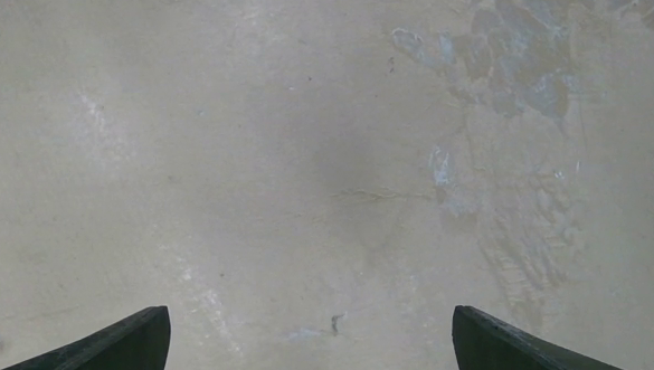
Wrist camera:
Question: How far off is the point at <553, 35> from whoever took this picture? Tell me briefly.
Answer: Estimated at 29.4 centimetres.

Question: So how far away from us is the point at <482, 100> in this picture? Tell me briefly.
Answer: Looks like 29.6 centimetres.

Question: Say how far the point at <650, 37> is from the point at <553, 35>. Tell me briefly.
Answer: That's roughly 5.8 centimetres.

